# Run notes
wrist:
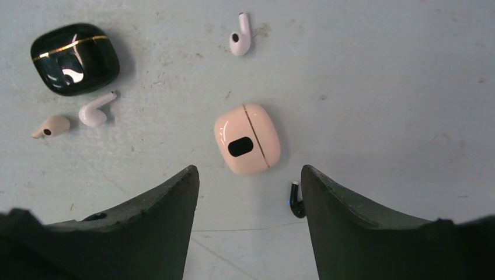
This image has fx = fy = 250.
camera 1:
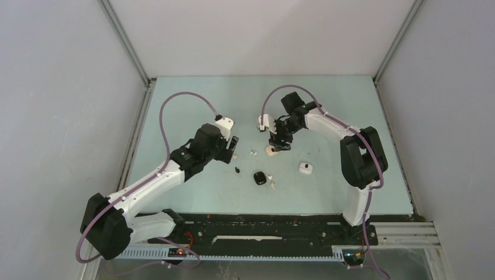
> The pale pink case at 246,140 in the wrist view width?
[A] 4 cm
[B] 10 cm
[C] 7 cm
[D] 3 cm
[A] 4 cm
